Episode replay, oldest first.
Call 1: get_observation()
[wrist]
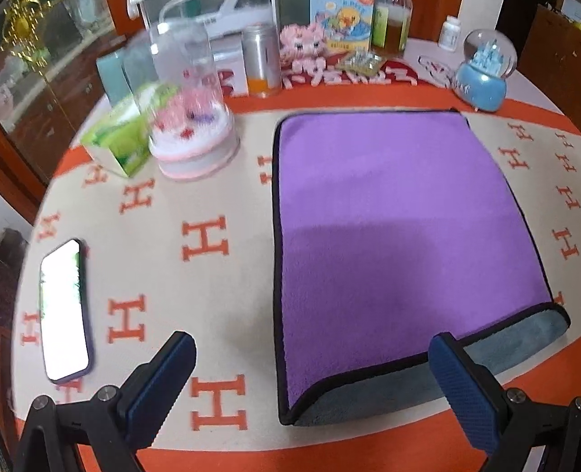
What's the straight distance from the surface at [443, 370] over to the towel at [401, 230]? 17.5 centimetres
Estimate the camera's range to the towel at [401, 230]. 24.7 centimetres
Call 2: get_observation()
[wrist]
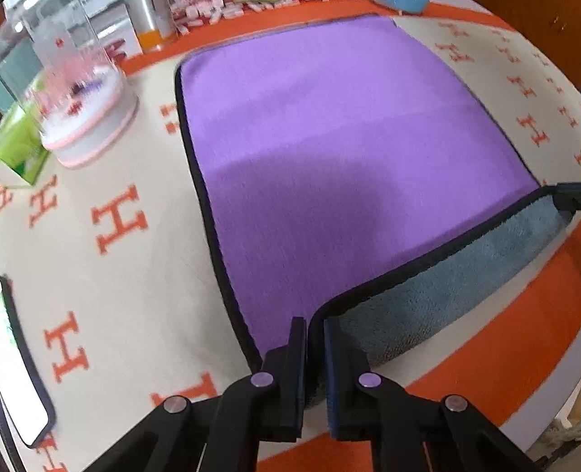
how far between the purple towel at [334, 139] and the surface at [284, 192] 5.9 centimetres
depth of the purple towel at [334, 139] 19.8 centimetres
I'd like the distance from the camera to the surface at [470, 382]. 13.7 centimetres
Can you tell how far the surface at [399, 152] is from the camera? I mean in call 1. 30.0 centimetres
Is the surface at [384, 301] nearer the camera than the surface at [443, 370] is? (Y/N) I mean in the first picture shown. N
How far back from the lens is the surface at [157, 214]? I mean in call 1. 28.1 centimetres
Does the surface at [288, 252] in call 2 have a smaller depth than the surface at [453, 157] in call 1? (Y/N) Y
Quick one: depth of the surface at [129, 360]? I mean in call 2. 14.7 centimetres
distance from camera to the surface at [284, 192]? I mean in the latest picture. 18.2 centimetres
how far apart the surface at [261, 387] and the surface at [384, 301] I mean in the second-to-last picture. 12.0 centimetres
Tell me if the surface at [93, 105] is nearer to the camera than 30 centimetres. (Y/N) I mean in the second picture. Y
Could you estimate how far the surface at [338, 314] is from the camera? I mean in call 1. 21.2 centimetres
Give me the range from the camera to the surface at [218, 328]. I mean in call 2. 15.6 centimetres
